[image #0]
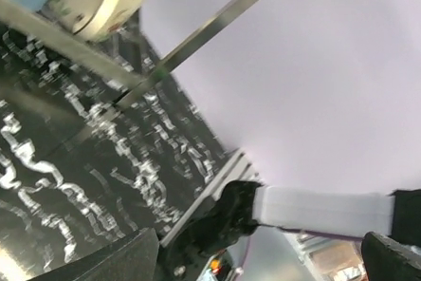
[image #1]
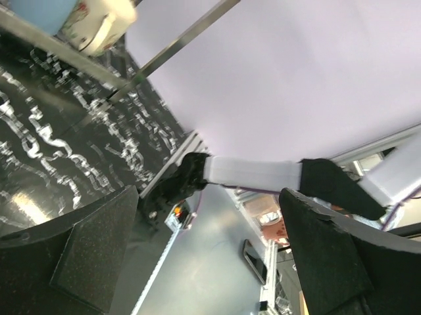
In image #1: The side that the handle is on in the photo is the left.
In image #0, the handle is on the left.
